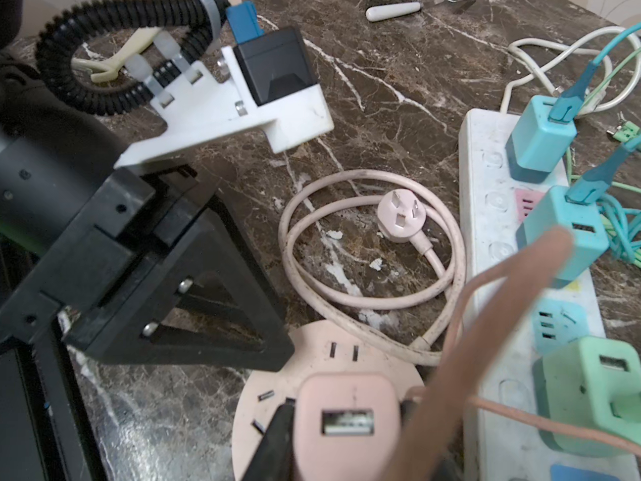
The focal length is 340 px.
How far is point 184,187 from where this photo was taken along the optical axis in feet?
0.498

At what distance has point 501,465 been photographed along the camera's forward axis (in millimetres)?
159

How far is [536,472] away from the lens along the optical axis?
0.514ft

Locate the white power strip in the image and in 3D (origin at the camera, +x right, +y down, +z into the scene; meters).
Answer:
[494,221], at (0.124, -0.013, 0.229)

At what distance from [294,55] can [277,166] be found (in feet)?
0.496

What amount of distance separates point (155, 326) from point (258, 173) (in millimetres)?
170

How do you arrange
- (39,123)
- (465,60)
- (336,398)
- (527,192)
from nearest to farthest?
(336,398), (39,123), (527,192), (465,60)

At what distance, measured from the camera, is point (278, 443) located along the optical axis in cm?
7.1

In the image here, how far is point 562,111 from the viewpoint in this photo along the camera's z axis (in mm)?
205

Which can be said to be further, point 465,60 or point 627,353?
point 465,60

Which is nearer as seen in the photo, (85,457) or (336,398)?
(336,398)

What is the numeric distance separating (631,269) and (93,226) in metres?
0.338

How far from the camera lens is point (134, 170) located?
12.7 cm

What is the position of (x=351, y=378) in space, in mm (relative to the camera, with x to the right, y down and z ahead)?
(7, 28, 76)

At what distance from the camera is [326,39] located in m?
0.405

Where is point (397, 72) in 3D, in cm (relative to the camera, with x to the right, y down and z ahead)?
(8.8, -17.8, 37.0)

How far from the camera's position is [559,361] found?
15.5 centimetres

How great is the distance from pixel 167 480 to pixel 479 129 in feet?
1.016
